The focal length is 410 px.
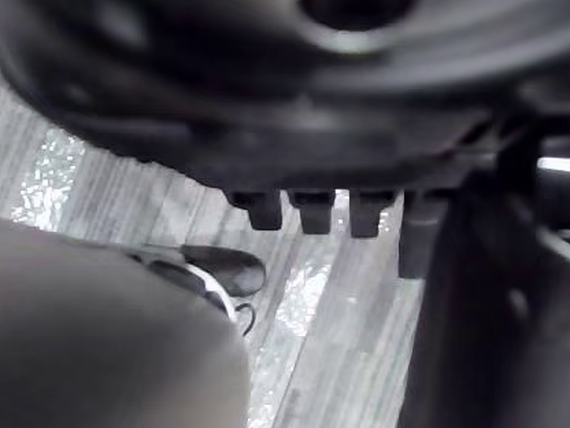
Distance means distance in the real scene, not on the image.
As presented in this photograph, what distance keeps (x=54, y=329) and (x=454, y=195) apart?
10.2 cm

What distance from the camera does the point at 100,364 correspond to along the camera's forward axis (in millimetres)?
113

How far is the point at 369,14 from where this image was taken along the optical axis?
0.151 ft

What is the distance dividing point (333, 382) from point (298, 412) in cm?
7.4

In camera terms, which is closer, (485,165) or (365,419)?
(485,165)

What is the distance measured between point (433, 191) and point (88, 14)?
60 millimetres

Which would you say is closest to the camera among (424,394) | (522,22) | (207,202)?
(522,22)

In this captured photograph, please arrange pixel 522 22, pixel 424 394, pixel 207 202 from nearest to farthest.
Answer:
pixel 522 22 → pixel 424 394 → pixel 207 202

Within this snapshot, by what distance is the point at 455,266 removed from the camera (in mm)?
61

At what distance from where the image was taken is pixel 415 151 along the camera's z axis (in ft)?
0.19

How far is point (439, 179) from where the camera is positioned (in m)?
0.06

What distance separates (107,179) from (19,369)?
1.813 feet

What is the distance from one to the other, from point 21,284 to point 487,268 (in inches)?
4.61

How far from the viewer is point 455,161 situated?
0.06 m

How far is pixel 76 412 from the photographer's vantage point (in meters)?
0.10

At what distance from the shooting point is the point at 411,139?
5.5 centimetres

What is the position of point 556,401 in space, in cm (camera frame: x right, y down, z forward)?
(3.4, 2.3, 4.6)

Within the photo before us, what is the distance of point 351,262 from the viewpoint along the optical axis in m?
0.62

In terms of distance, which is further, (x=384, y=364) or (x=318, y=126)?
(x=384, y=364)

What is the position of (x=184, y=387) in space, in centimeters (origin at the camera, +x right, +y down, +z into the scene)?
(-3.5, 6.0, 14.1)

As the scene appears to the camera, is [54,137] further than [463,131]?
Yes

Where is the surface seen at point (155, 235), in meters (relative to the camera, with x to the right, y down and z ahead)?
(-0.181, 0.032, 0.606)

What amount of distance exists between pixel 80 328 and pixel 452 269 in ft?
0.33
